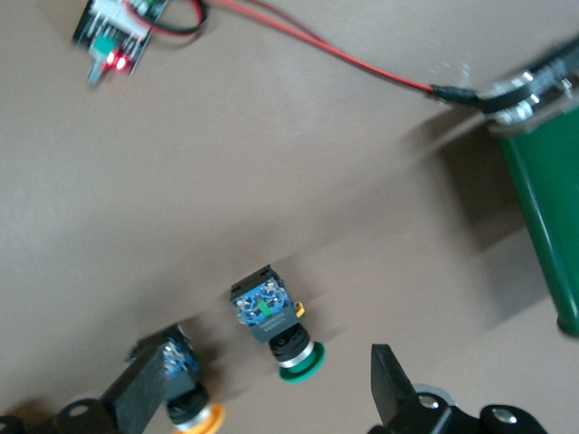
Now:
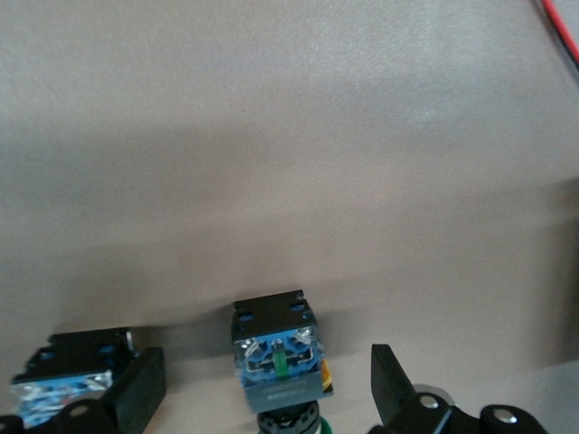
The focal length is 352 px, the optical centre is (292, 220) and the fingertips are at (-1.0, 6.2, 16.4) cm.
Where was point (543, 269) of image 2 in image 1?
[430, 193]
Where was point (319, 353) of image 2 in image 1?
[283, 294]
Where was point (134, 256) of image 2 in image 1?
[166, 277]
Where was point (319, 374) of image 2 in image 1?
[290, 307]
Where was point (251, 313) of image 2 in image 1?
[239, 286]
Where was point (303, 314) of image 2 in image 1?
[267, 274]
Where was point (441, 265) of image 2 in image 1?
[354, 217]
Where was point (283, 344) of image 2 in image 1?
[259, 295]
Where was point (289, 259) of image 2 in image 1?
[252, 248]
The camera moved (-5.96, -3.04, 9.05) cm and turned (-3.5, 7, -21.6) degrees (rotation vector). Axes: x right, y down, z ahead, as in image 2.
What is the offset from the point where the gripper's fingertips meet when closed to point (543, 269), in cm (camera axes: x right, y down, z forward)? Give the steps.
Match in image 1: (430, 193)
Lens distortion: small
With the camera's turn undone = (430, 193) rotated by (3.5, -7, 21.6) degrees = (388, 216)
Disparity in x = 388 - 543 = -155 px
Pixels from centre = 388 - 292 = 96 px
Depth = (focal length × move right - pixels from centre × move ahead) / disparity = (352 × (-5.96) - 96 × 9.05) / (-155) = (-2097.92 - 868.8) / (-155) = -2966.72 / (-155) = 19.1 cm
Right of the camera ≈ 13.8 cm
Down from the camera ≈ 2.7 cm
From the fingertips = (right, down, depth) - fingertips = (13.8, 2.7, 19.1) - (-1.0, 6.2, 16.4) = (14.8, -3.5, 2.7) cm
Would closing now pinch that exact spot? no
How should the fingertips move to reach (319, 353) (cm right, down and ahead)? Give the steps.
Match in image 1: (283, 294)
Lens distortion: small
With the camera's turn undone = (283, 294) rotated by (3.5, -7, 21.6) degrees = (218, 257)
Disparity in x = 218 - 319 = -101 px
Pixels from centre = 218 - 292 = -74 px
Depth = (focal length × move right - pixels from centre × move ahead) / disparity = (352 × (-5.96) - (-74) × 9.05) / (-101) = (-2097.92 - (-669.7)) / (-101) = -1428.22 / (-101) = 14.1 cm
Right of the camera = (x - centre x) × depth / focal length = (319 - 292) × 14.1 / 352 = 1.1 cm
Down from the camera = (y - centre y) × depth / focal length = (353 - 220) × 14.1 / 352 = 5.3 cm
From the fingertips = (right, down, depth) - fingertips = (1.1, 5.3, 14.1) - (-1.0, 6.2, 16.4) = (2.1, -0.9, -2.3) cm
Would closing now pinch that exact spot? maybe
